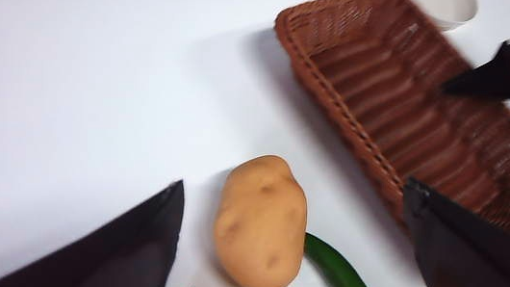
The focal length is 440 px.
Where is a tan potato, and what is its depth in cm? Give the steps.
Location: (261, 221)
Endpoints: (216, 220), (304, 227)
Span in pixels = sqrt((304 - 216)**2 + (227 - 220)**2) = 88 px
True span ~ 6.1 cm
Distance from the camera = focal length * true span / span in pixels = 440 * 6.1 / 88 = 30.5 cm
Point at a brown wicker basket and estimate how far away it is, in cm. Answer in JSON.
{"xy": [374, 62], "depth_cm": 51.0}
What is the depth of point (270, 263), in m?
0.282
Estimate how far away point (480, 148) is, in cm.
45.9
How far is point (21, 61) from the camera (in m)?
0.356
